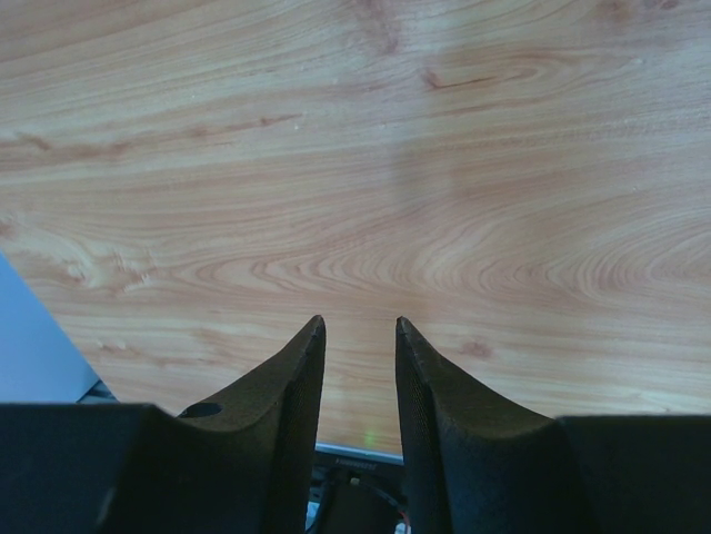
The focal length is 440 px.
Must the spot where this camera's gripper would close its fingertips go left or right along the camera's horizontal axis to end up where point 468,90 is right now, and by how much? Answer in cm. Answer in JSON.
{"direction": "right", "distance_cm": 4.0}

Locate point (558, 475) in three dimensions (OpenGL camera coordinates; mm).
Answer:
(15, -16, -33)

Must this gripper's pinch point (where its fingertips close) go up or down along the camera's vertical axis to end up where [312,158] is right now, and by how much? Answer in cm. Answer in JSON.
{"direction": "up", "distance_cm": 7.1}

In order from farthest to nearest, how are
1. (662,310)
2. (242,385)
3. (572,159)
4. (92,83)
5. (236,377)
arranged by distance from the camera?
(236,377) → (92,83) → (662,310) → (572,159) → (242,385)

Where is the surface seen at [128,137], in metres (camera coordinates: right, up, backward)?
(-0.122, 0.069, -0.223)

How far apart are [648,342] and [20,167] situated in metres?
0.362

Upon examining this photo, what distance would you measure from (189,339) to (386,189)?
8.05 inches

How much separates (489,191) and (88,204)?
236mm

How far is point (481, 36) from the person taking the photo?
0.149m

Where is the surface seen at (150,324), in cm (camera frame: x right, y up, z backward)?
(-15.9, -4.0, -32.2)

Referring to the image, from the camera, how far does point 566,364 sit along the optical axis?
22.4cm

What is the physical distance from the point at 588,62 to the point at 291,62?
4.33 inches

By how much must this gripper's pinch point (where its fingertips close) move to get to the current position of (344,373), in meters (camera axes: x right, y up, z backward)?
(-0.011, -0.047, -0.135)

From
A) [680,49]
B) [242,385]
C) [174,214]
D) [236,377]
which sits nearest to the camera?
[242,385]

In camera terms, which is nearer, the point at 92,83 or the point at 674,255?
the point at 674,255

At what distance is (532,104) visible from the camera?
0.514 ft

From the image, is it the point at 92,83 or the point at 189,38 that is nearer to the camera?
the point at 189,38

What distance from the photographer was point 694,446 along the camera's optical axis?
0.032 metres

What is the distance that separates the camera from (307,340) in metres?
0.118

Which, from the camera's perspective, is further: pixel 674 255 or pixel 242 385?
pixel 674 255

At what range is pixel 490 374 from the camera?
24.5 cm

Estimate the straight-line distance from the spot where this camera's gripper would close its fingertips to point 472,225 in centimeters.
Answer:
7.8

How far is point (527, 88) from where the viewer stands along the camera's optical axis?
0.506ft

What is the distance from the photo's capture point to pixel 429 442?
0.231 feet

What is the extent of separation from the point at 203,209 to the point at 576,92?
186 millimetres

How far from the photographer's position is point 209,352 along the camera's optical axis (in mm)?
319

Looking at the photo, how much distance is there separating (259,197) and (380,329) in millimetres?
100
